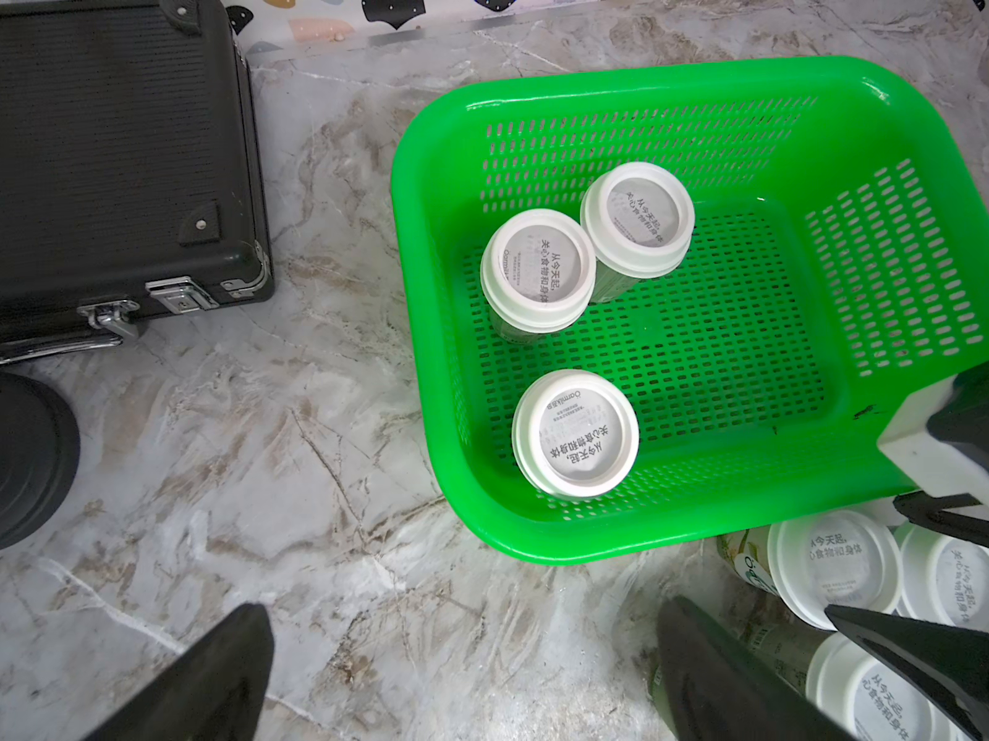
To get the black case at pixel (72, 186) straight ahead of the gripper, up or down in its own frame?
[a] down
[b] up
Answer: b
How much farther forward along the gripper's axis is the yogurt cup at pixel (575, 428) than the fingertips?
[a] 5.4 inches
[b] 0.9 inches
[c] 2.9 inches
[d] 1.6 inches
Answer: a
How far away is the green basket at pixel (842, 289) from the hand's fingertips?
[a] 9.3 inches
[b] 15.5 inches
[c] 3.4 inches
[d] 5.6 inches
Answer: b
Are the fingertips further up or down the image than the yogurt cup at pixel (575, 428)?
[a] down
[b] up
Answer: a
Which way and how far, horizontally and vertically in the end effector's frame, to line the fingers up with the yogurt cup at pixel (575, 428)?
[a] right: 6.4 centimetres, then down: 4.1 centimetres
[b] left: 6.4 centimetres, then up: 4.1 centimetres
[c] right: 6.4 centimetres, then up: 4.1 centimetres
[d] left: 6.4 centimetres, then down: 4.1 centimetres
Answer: a
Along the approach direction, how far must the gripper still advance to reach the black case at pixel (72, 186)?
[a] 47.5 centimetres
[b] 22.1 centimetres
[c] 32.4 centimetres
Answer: b
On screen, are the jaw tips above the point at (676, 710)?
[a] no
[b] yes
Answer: b
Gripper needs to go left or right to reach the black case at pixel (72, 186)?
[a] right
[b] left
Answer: b
